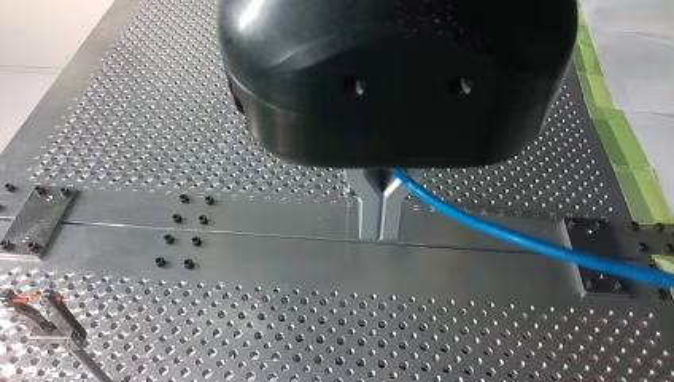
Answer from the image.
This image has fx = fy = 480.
(1) Which is the more distant of pixel (337,234) and pixel (410,333)? Return JSON.
Solution: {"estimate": "pixel (337,234)"}
(2) Compute the depth of pixel (604,347) in camera coordinates. [metres] Return JSON.
Solution: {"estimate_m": 0.468}
(3) What's the z-distance of pixel (212,234) from the camera? [metres] Return JSON.
Solution: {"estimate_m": 0.545}
(4) How far is pixel (523,169) from me, looking through this camera? [metres] Return JSON.
Solution: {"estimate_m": 0.618}
(5) I need to know which of pixel (35,24) and pixel (123,314) is farther from the camera. Return JSON.
Solution: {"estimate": "pixel (35,24)"}
(6) Pixel (212,234) to pixel (123,314), how far? [metres] Return JSON.
Solution: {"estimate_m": 0.121}
(7) distance from pixel (410,333) to pixel (337,234)? [metres] Return JSON.
Solution: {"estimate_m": 0.139}
